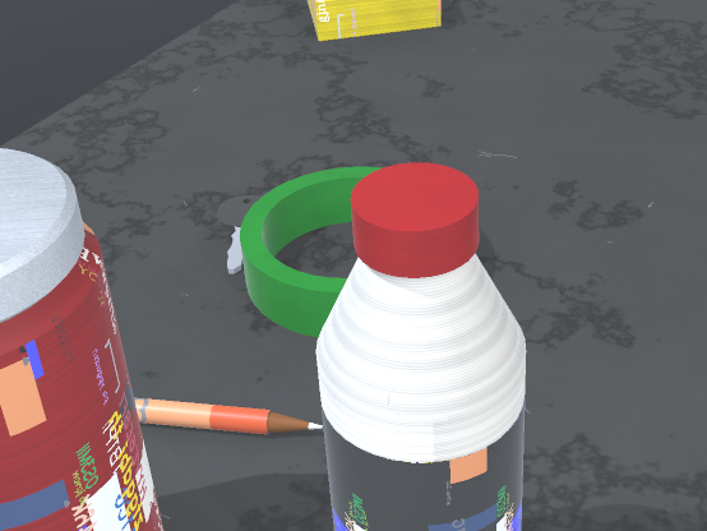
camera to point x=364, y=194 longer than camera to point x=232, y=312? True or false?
False.
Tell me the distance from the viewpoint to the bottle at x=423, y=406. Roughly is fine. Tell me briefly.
Somewhere near 28 cm.
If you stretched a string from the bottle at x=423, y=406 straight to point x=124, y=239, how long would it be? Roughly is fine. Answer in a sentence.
They're about 29 cm apart.
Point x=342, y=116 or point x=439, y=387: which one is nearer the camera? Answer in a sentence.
Point x=439, y=387 is closest.
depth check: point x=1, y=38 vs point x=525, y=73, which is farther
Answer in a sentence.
I think point x=1, y=38.
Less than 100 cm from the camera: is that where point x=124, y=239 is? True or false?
True.
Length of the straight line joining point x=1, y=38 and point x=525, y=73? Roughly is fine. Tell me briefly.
221 cm or so.
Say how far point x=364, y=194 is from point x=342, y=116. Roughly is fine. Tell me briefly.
Somewhere around 35 cm.
